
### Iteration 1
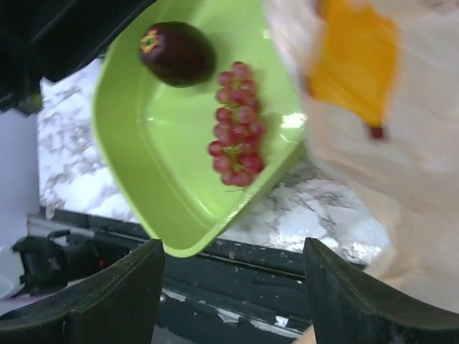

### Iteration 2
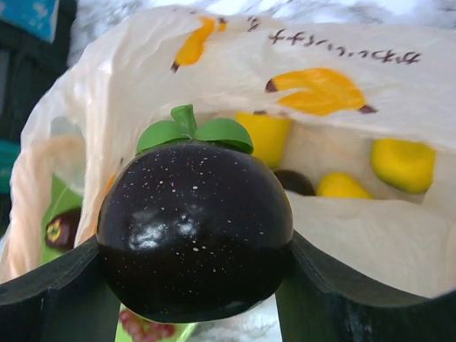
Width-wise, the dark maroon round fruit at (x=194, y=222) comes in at 62 millimeters.
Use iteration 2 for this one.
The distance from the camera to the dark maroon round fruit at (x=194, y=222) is 96 millimeters.
